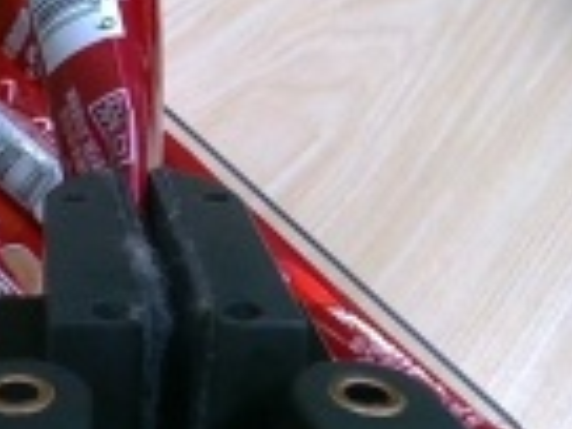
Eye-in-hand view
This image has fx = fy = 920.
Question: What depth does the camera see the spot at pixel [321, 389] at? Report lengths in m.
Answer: about 0.074 metres

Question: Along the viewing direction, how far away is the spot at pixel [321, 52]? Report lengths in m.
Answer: about 0.336 metres

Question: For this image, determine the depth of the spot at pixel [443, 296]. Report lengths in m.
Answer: about 0.287 metres

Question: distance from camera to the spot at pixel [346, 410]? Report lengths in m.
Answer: about 0.072 metres

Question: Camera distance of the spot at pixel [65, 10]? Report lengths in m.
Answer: about 0.104 metres

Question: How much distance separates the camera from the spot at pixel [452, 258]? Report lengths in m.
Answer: about 0.297 metres

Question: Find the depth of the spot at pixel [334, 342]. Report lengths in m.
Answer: about 0.188 metres

